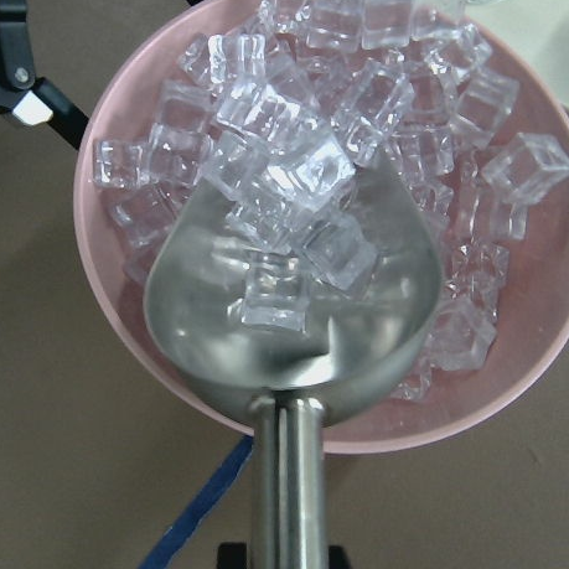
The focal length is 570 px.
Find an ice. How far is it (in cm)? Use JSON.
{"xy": [533, 163], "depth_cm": 22.9}
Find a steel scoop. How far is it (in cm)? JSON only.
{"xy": [288, 383], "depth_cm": 14.0}
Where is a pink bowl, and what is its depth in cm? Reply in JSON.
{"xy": [552, 264], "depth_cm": 22.5}
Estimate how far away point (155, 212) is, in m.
0.244
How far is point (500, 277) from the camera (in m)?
0.241
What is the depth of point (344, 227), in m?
0.180
